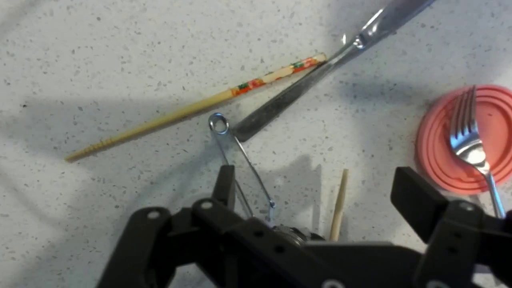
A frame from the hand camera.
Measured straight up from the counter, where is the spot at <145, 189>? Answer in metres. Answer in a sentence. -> It's 0.000m up.
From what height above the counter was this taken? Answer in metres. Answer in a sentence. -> The camera is at 0.241m.
